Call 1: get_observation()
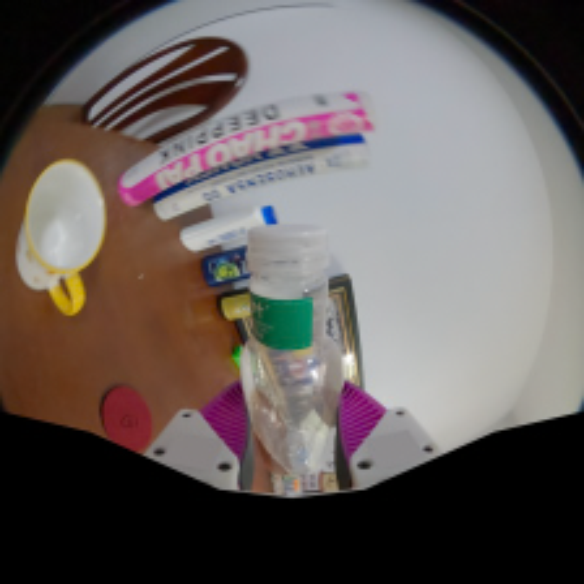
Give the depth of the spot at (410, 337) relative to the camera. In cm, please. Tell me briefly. Somewhere near 75.6cm.
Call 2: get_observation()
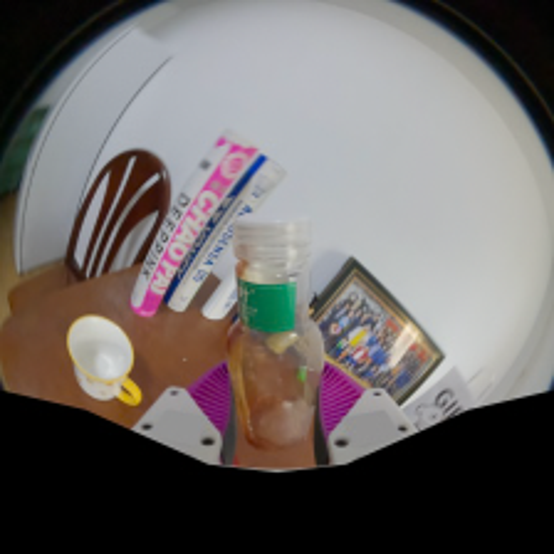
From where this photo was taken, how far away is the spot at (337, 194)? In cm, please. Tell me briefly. Around 62.1cm.
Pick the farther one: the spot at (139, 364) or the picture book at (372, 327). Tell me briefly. The picture book at (372, 327) sits farther back.
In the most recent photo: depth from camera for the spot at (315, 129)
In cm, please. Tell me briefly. It's 57.7cm away.
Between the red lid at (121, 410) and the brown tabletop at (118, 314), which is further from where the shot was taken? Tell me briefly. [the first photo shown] The brown tabletop is the farther one.
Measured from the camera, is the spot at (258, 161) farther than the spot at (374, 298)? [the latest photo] No.
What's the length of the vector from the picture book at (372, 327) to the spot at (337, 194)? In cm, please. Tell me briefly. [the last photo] The distance is about 44.1cm.
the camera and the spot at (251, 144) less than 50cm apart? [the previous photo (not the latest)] Yes.
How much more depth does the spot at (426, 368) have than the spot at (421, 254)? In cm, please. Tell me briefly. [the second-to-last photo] Around 16.7cm, I think.
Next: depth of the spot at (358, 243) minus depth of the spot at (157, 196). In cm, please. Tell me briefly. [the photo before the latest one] 30.6cm farther.
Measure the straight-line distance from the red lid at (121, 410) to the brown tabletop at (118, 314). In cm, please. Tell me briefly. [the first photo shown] Best guess: 12.7cm.
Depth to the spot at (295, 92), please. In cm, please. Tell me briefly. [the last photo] I'd estimate 54.5cm.
